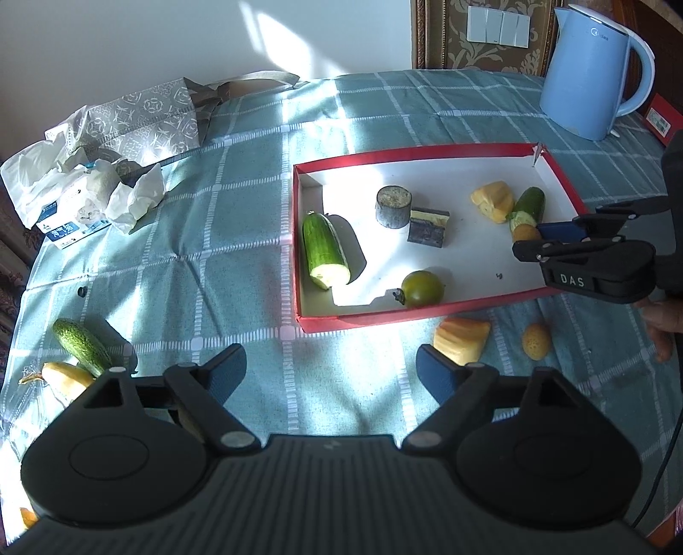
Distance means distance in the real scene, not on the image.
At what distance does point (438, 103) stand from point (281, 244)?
35.4 centimetres

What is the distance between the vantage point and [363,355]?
0.250 m

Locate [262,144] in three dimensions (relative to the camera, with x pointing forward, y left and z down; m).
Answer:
(0.426, 0.099, -0.182)

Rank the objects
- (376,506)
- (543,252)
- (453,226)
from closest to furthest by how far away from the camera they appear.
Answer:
(376,506) < (543,252) < (453,226)

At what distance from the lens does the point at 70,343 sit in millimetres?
248

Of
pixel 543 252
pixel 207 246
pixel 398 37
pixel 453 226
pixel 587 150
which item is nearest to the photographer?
pixel 543 252

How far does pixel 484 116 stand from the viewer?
422mm

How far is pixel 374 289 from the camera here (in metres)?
0.279

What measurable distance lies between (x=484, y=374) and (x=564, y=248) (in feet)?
0.493

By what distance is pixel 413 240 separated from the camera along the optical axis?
0.288m

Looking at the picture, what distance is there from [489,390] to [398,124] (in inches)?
16.77

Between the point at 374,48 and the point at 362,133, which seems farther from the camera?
the point at 374,48

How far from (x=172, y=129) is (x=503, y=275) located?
485 mm

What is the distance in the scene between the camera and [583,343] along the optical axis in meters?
0.224

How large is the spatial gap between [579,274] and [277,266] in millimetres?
255

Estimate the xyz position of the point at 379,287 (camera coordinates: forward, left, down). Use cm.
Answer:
(28.0, -4.2, 1.5)

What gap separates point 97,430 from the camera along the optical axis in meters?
0.053

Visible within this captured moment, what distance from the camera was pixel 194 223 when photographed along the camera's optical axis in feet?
1.159

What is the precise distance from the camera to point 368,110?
1.474 ft

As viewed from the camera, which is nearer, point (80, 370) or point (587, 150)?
point (80, 370)

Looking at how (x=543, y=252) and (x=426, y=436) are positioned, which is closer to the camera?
(x=426, y=436)

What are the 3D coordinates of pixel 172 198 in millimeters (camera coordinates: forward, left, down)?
(387, 216, -99)

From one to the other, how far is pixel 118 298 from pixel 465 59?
0.796 m
